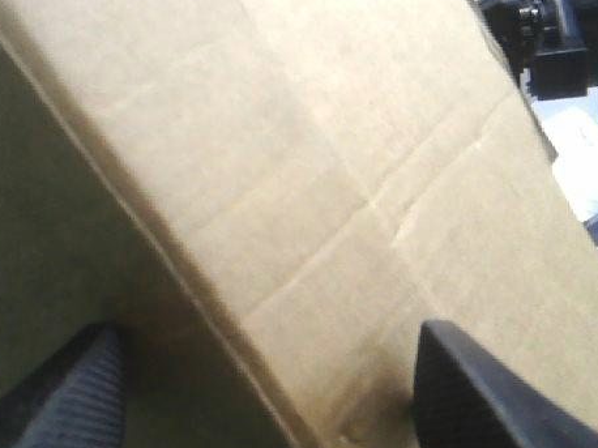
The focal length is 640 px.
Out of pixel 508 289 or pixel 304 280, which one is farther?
pixel 508 289

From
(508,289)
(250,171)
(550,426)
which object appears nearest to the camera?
(550,426)

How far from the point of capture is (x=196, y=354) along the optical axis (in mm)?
109

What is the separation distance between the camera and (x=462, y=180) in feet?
0.573

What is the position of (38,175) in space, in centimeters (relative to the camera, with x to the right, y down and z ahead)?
(-4.3, -0.8, 10.4)

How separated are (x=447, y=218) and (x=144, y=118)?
0.288 ft

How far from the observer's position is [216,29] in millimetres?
121

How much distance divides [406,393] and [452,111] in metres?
0.086

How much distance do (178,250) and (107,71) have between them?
0.031 m

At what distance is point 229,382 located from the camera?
0.357 ft

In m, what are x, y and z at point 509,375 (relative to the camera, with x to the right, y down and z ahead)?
(0.031, 0.022, 0.097)

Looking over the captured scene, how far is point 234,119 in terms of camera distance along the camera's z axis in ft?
0.386

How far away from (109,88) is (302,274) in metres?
0.048

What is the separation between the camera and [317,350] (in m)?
0.117

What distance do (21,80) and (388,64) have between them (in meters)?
0.097

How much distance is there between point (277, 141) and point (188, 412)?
5.3 centimetres

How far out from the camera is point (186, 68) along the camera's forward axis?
112 millimetres

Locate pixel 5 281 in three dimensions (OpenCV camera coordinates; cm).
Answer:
(-5.6, 1.1, 12.2)

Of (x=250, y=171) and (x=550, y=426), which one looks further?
(x=250, y=171)

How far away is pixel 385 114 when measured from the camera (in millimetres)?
157

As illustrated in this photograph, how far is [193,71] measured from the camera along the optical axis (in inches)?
4.48

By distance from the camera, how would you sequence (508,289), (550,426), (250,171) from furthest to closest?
(508,289) > (250,171) > (550,426)

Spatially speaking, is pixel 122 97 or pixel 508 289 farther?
pixel 508 289
